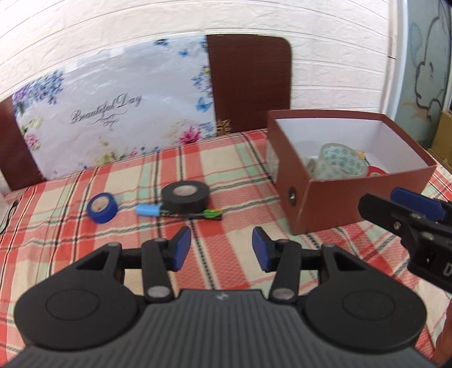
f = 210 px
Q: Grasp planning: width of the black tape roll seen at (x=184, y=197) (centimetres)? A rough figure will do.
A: That'd be about 7 cm.
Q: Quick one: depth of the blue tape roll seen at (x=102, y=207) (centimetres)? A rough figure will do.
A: Approximately 30 cm.
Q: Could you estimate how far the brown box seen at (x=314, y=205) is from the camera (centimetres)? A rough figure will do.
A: It's about 23 cm away.
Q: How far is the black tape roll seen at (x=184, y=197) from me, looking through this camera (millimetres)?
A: Roughly 296 mm from the viewpoint.
